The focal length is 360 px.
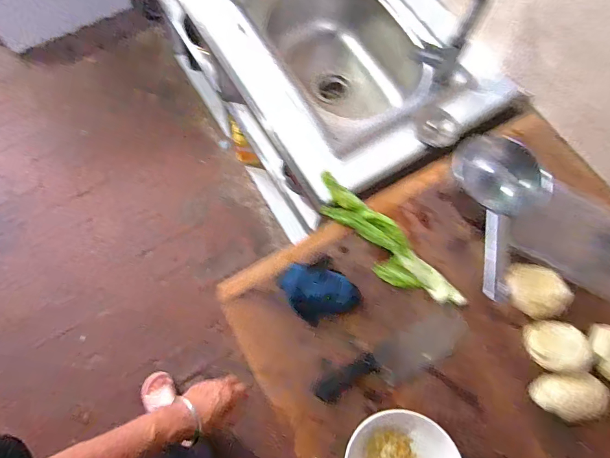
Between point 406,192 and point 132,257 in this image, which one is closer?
point 406,192

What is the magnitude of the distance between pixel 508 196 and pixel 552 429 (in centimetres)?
38.7

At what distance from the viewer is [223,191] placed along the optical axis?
1474mm

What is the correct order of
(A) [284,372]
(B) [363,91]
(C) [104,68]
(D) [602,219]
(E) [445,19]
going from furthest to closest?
(C) [104,68] > (B) [363,91] > (E) [445,19] > (D) [602,219] > (A) [284,372]

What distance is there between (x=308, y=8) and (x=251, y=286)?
0.73 m

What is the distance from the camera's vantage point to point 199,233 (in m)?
1.44

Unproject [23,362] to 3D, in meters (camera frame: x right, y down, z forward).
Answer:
(-1.003, 0.477, 1.201)

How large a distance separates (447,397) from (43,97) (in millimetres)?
2031

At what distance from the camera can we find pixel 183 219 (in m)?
1.44

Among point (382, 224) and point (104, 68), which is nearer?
point (382, 224)

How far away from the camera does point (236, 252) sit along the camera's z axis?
141.8 cm

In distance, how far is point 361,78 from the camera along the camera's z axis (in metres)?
0.97

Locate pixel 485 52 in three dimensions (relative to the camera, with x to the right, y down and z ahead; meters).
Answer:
(0.369, -0.363, 0.796)

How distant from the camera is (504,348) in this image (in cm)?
63.5

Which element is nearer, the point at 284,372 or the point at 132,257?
the point at 284,372

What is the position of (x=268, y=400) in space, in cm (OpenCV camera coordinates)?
(-6.1, 27.8, 58.7)

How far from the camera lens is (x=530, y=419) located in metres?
0.62

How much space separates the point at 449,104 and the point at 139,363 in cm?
124.5

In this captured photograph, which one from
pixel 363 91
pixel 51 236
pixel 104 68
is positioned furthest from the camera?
pixel 104 68

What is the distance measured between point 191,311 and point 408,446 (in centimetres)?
100.7

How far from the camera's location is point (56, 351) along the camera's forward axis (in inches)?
48.30

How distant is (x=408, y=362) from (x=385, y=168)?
37.3 centimetres

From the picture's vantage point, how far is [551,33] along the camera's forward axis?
0.70m
